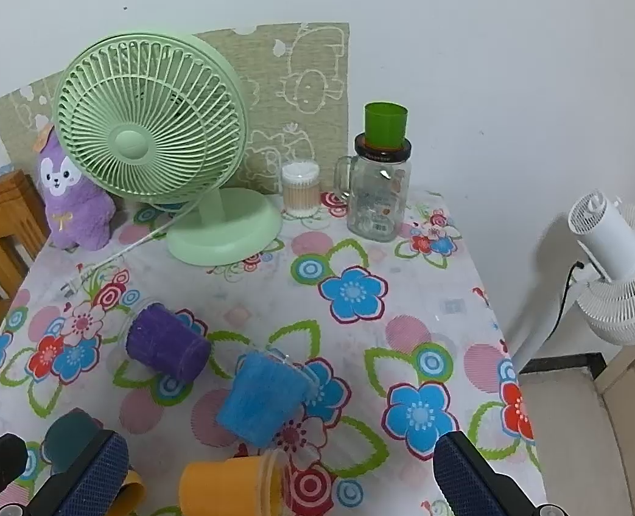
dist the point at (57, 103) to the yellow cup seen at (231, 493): 41.8 centimetres.
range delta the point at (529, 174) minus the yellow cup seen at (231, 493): 39.8 centimetres.
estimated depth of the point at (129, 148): 33.1 centimetres.
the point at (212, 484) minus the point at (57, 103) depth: -6.9 centimetres.
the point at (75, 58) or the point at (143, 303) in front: The point at (75, 58).
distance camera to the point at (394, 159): 44.8 centimetres.
